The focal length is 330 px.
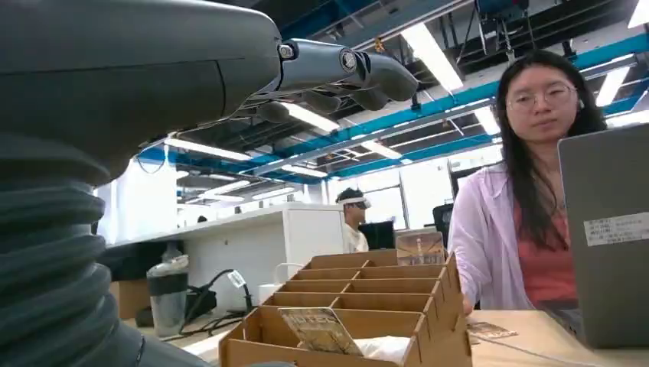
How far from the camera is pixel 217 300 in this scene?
0.980 metres

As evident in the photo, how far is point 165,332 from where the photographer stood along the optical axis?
2.413ft
